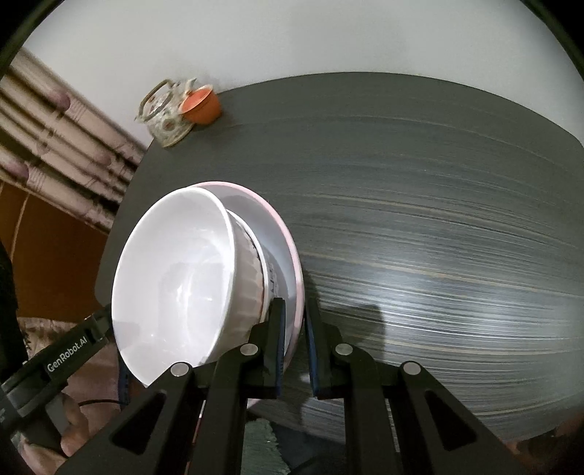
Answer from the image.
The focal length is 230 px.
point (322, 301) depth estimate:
21.8 centimeters.
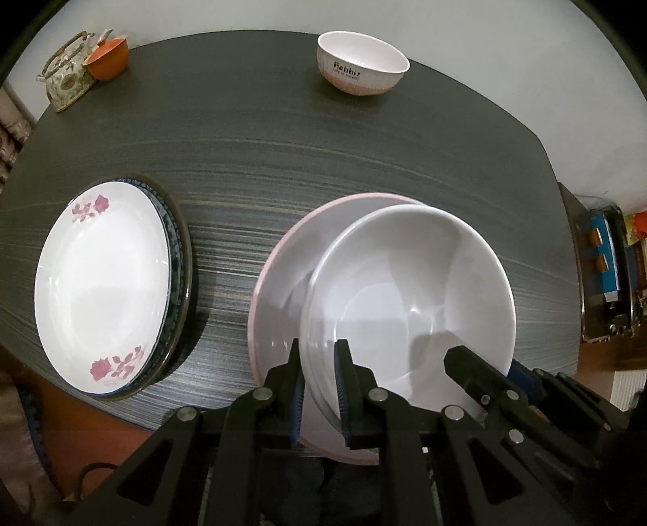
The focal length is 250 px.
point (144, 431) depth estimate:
13.5 centimeters.
